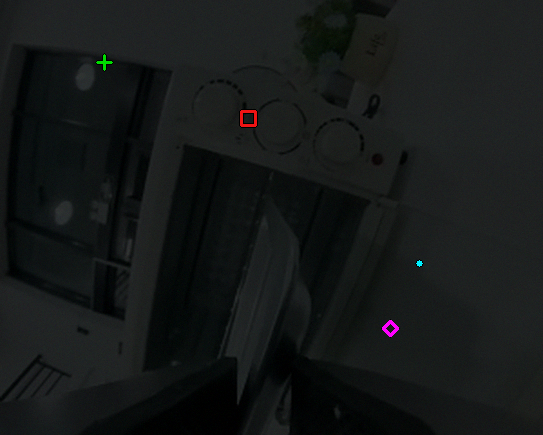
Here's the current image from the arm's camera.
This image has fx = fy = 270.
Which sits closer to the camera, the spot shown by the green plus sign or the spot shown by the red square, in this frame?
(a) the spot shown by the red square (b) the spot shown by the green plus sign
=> a
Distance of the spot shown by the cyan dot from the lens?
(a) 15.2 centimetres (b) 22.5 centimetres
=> b
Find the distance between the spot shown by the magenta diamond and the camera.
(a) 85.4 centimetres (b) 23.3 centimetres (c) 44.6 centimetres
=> b
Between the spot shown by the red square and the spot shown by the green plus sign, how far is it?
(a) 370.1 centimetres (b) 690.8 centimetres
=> a
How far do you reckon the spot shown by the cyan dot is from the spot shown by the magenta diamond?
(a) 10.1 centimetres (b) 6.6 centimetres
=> b
